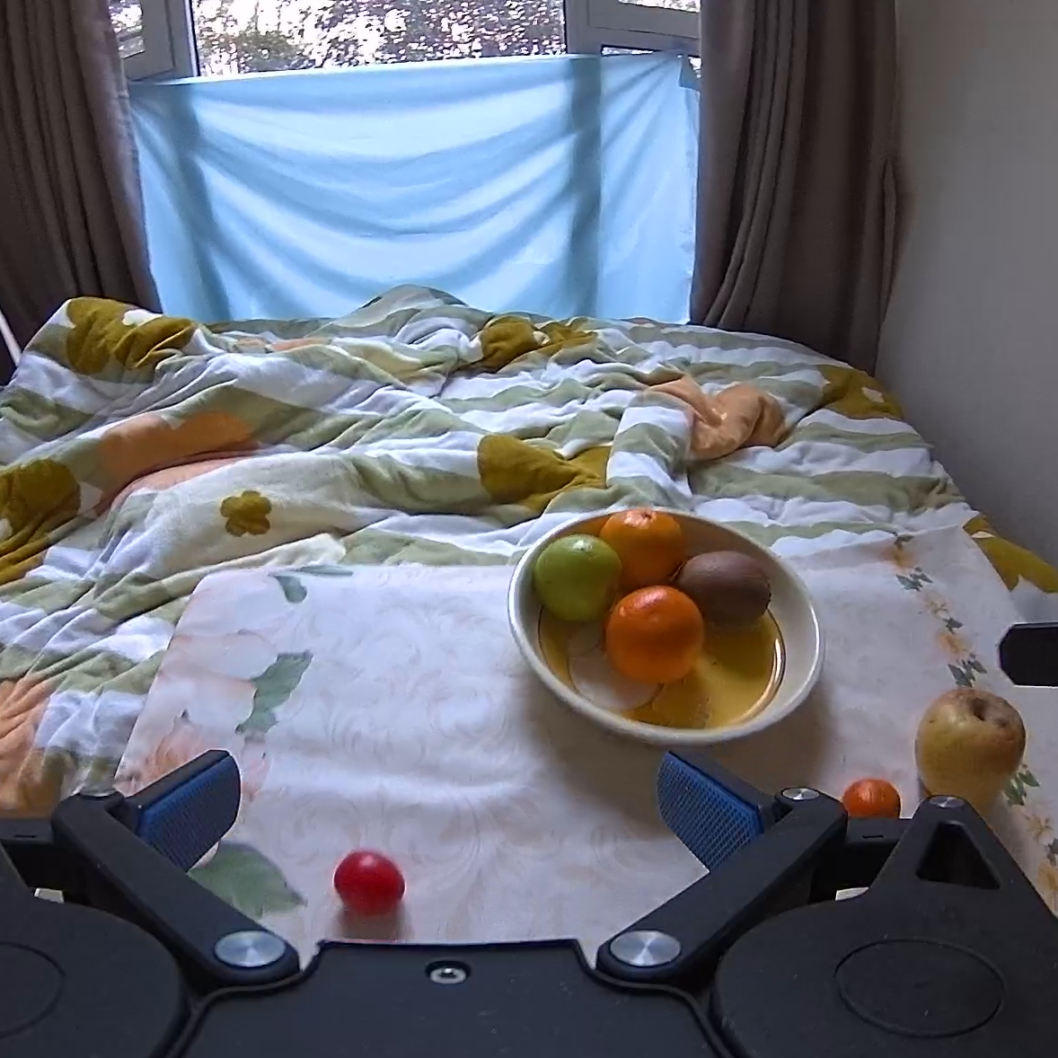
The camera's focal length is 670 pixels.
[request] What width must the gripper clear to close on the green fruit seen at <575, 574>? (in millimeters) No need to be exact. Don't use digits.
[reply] Fifty-one millimetres
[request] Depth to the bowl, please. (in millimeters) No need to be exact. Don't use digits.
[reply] Three hundred eighty-seven millimetres
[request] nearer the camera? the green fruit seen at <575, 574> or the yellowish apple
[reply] The yellowish apple
